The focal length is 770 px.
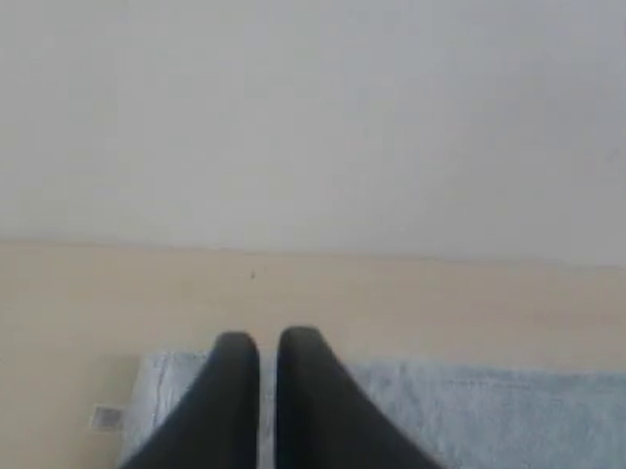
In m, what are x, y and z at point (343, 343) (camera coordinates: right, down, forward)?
(0.023, 0.082, 0.582)

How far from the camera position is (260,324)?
602 millimetres

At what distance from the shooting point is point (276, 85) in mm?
646

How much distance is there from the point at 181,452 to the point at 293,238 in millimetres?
639

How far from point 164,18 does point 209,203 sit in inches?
6.70

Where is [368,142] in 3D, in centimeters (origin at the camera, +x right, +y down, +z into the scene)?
(4.8, -7.9, 66.8)

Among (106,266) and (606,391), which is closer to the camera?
(606,391)

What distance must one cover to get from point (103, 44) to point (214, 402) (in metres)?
0.594

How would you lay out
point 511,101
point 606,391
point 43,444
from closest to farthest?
point 43,444
point 606,391
point 511,101

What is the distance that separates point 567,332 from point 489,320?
57 millimetres

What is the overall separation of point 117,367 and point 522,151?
377 mm

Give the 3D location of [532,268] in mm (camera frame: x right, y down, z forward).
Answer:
(197, 30, 716)

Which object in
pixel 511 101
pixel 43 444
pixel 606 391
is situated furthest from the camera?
pixel 511 101

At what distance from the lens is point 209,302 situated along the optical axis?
62.9 cm

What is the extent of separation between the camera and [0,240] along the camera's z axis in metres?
0.722

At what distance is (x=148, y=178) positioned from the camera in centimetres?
69.0

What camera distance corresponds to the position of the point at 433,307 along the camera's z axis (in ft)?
2.103

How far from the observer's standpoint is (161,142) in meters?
0.673

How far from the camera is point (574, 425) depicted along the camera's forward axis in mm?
507

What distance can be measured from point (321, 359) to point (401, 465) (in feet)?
0.088

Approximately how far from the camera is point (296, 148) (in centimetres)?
67.2

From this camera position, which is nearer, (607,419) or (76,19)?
(607,419)
